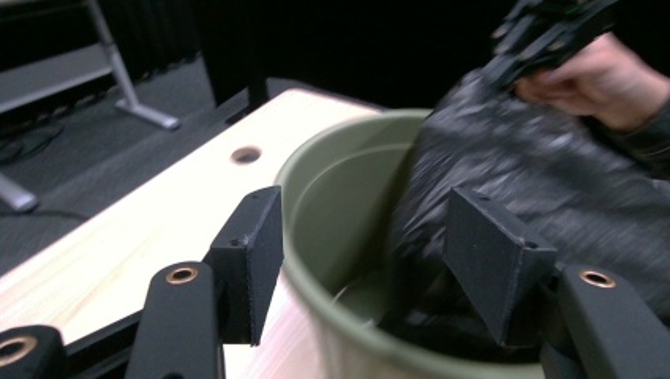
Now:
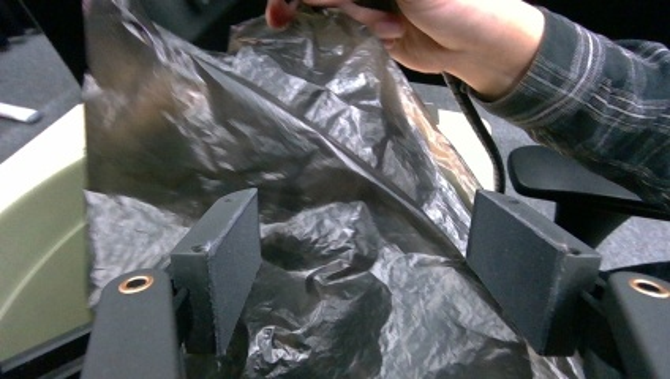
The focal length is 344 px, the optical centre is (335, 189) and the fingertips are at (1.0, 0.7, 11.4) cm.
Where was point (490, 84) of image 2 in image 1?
[624, 124]
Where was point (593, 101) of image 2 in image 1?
out of view
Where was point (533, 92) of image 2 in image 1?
[655, 132]
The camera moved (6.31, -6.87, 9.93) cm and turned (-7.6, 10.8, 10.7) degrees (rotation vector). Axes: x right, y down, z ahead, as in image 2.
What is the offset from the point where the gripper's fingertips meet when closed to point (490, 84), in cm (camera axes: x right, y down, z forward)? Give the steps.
Same point in image 1: (624, 124)
Lens distortion: small
Corrected for the turn = (624, 124) rotated by (7.6, -10.8, -10.7) degrees = (518, 43)
Shift in y = 43 - 84 = -41 px
Pixels from centre = 43 - 189 = -146 px
Depth = (focal length * move down - pixels from centre * move ahead) / shift = (344 * (-6.87) - (-146) * 9.93) / (-41) = (-2363.28 - (-1449.78)) / (-41) = -913.5 / (-41) = 22.3 cm
Right of the camera ≈ 10.1 cm
Down from the camera ≈ -6.9 cm
From the fingertips = (right, down, depth) - fingertips = (10.1, -6.9, 22.3) - (1.0, 0.7, 11.4) = (9.1, -7.6, 10.9) cm
Between the fingers? no
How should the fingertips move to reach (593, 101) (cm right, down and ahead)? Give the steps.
Same point in image 1: out of view, so can't triangulate
Estimated depth ≈ 22.2 cm
Right of the camera ≈ 16.9 cm
Down from the camera ≈ -5.7 cm
From the fingertips = (right, down, depth) - fingertips = (16.9, -5.7, 22.2) - (1.0, 0.7, 11.4) = (15.9, -6.4, 10.8) cm
Between the fingers? no
